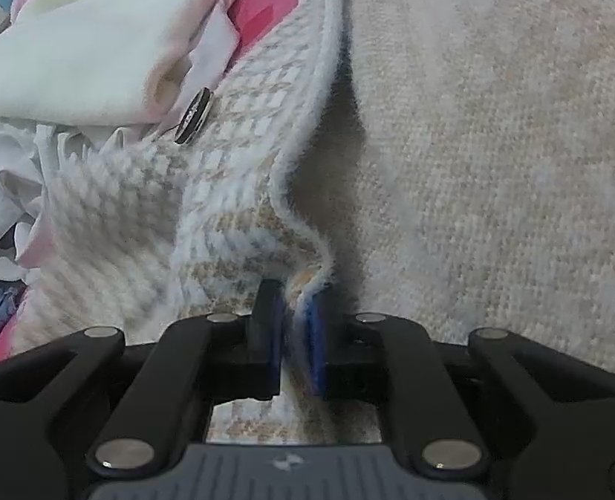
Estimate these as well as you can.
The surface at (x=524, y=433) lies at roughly 7cm from the camera.
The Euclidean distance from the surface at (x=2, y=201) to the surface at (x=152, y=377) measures 54cm.
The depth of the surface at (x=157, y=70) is 43cm.
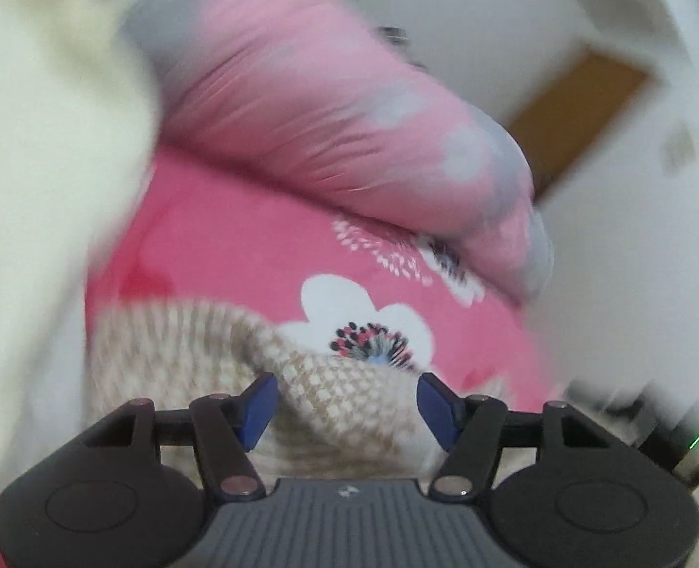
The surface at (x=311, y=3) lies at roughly 33cm from the camera.
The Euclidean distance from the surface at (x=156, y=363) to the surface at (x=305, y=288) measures 19cm.
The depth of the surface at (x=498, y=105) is 238cm.
